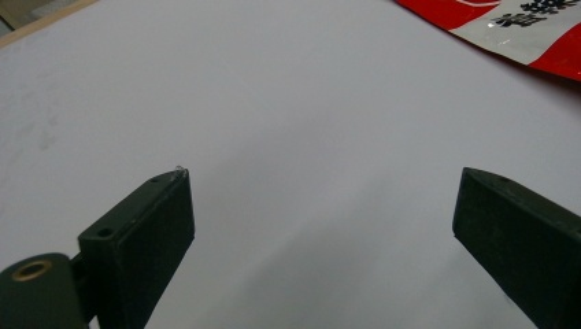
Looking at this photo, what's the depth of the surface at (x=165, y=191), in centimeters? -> 7.9 centimeters
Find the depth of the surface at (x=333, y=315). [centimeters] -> 12.3 centimeters
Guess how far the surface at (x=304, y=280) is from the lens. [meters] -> 0.133 meters
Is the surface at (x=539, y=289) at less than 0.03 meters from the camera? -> nope
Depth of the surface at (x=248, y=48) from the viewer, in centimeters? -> 23.6 centimeters
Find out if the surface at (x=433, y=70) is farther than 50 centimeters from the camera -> nope
